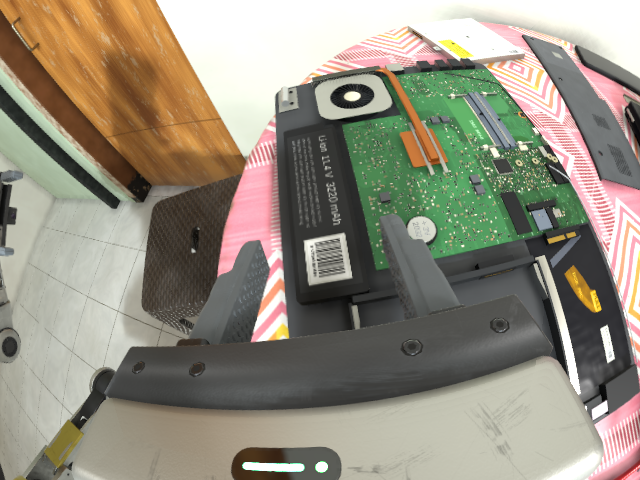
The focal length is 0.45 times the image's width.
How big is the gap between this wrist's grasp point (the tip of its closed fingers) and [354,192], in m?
0.08

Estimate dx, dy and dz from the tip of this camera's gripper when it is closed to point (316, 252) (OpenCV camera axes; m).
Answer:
(-0.003, 0.006, 0.039)

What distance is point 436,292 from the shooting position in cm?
8.6

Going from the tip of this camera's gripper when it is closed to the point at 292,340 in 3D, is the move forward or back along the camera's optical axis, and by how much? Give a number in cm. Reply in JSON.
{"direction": "back", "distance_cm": 8.7}

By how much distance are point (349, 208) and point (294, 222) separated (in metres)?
0.04

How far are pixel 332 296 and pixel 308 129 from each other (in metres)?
0.15

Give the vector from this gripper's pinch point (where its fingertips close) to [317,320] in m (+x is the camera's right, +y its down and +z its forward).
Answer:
(-0.003, 0.049, 0.028)

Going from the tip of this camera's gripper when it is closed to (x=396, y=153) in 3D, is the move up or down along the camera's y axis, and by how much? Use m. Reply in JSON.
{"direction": "up", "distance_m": 0.073}

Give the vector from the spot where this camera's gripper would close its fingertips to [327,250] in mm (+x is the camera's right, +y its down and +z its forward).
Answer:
(4, 5, 38)

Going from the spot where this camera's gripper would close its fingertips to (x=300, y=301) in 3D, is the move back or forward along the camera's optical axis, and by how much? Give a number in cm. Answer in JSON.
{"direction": "forward", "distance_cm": 2.6}

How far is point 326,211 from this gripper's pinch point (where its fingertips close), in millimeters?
56

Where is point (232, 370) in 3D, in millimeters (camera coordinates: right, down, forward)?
(-20, 30, 60)

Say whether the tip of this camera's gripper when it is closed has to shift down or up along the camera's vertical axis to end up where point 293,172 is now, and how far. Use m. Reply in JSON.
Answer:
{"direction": "up", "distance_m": 0.056}

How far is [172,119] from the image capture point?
0.85 meters

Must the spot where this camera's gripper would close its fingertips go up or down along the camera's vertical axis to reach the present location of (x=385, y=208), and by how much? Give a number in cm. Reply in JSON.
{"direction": "up", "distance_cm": 2.5}

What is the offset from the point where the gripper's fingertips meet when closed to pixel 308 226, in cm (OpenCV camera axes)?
(-0.9, -1.2, 4.9)

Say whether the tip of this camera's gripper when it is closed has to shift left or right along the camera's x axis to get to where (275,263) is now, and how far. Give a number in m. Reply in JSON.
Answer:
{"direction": "left", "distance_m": 0.035}

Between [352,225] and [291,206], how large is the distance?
4.8 centimetres

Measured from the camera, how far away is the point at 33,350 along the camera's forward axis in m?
1.06

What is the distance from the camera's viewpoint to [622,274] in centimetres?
15.1
